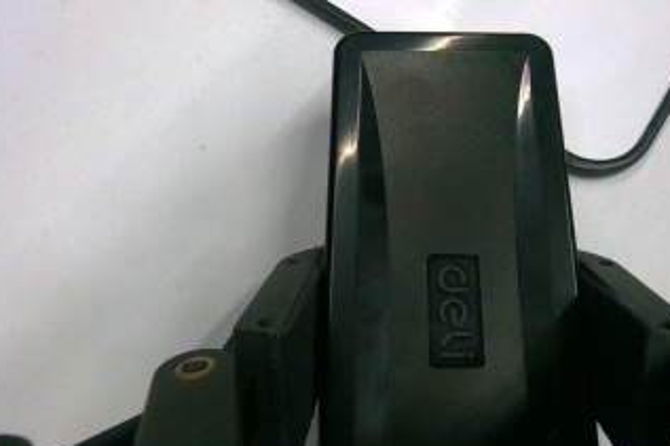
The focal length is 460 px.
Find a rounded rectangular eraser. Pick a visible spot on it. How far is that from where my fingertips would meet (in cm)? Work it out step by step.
Where the fingertips would meet: pixel (443, 284), depth ≈ 11.4 cm
Rounded rectangular eraser: pixel (449, 263), depth ≈ 7.9 cm
Ahead = object depth − fingertip depth = 7.9 − 11.4 = -3.5 cm
Right of the fingertips ≈ -0.2 cm
Down from the fingertips ≈ -0.6 cm
Distance = √(ahead² + right² + down²) = √((-3.5)² + (-0.2)² + (-0.6)²) = 3.6 cm
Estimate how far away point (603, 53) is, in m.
0.141
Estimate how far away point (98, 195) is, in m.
0.121
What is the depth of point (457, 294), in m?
0.078
